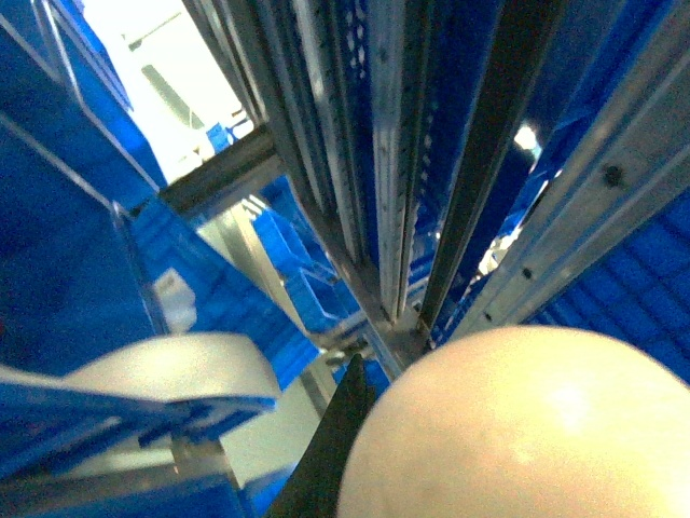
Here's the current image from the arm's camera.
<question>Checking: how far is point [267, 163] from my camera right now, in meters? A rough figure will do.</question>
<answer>0.88 m</answer>
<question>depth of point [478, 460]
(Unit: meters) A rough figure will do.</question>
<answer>0.07 m</answer>
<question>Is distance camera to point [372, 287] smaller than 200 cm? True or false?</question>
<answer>true</answer>
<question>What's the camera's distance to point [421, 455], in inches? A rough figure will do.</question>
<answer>3 in</answer>
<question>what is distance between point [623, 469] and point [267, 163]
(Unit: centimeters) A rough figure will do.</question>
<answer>88 cm</answer>
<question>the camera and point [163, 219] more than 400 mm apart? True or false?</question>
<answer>true</answer>
